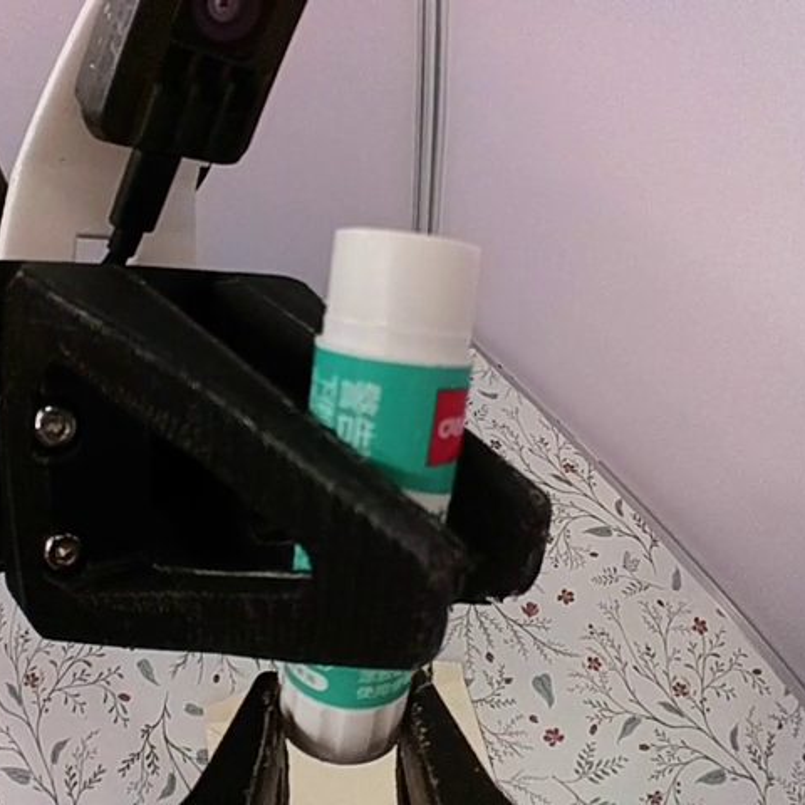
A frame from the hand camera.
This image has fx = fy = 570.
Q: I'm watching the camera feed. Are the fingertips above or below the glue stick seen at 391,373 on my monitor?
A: below
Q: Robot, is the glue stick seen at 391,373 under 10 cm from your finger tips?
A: yes
